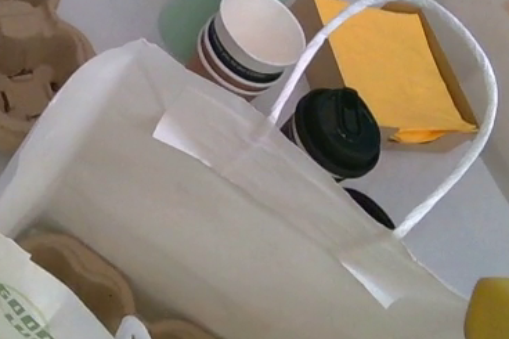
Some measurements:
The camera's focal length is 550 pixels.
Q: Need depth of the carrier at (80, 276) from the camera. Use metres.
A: 0.395 m
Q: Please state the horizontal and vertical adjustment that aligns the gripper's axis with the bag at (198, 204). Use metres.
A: right 0.005 m / down 0.117 m
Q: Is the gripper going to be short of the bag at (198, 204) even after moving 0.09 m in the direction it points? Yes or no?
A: yes
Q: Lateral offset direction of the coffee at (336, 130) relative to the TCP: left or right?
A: right
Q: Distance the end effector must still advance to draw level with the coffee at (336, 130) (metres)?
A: 0.351 m
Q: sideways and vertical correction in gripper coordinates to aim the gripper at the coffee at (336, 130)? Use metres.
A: right 0.129 m / down 0.154 m
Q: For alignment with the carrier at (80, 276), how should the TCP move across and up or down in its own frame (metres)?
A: left 0.079 m / down 0.211 m
